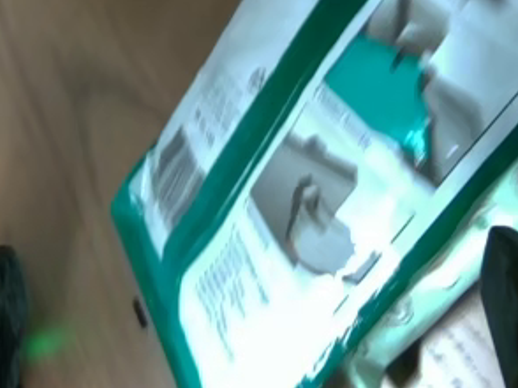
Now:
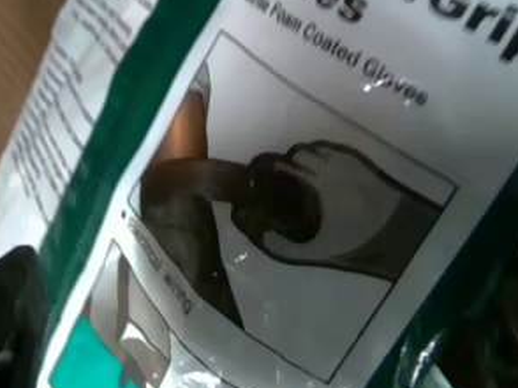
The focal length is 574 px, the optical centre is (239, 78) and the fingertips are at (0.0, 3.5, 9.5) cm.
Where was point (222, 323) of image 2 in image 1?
[494, 3]
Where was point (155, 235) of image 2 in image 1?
out of view
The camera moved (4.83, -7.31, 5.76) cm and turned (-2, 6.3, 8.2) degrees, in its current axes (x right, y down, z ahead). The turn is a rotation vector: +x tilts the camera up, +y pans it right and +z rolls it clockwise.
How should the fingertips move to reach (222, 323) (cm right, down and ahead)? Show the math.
In image 1: (494, 3)
Lens distortion: small
With the camera's turn undone = (494, 3) rotated by (2, -6.3, -8.2) degrees = (409, -44)
Disparity in y = -44 − 323 = -367 px
Pixels from centre = -44 − 78 = -122 px
Depth = (focal length × move down − pixels from centre × move ahead) ÷ disparity = (574 × (-7.31) − (-122) × 5.76) ÷ (-367) = (-4195.94 − (-702.72)) ÷ (-367) = -3493.22 ÷ (-367) = 9.5 cm
Right of the camera = (x − centre x) × depth ÷ focal length = (222 − 239) × 9.5 ÷ 574 = -0.3 cm
Down from the camera = (y − centre y) × depth ÷ focal length = (323 − 78) × 9.5 ÷ 574 = 4.1 cm
From the fingertips = (right, down, depth) − fingertips = (-0.3, 4.1, 9.5) − (0.0, 3.5, 9.5) = (-0.3, 0.6, 0.0) cm
Between the fingers? yes
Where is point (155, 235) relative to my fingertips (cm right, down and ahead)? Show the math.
In image 1: out of view, so can't triangulate
Depth ≈ 10.7 cm
Right of the camera = (x − centre x) × depth ÷ focal length = (155 − 239) × 10.7 ÷ 574 = -1.6 cm
Down from the camera = (y − centre y) × depth ÷ focal length = (235 − 78) × 10.7 ÷ 574 = 2.9 cm
From the fingertips = (right, down, depth) − fingertips = (-1.6, 2.9, 10.7) − (0.0, 3.5, 9.5) = (-1.6, -0.6, 1.2) cm
Between the fingers? maybe
